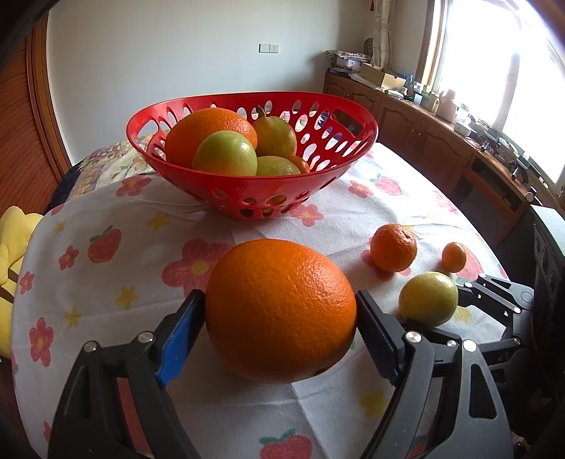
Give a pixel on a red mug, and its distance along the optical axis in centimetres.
no red mug visible

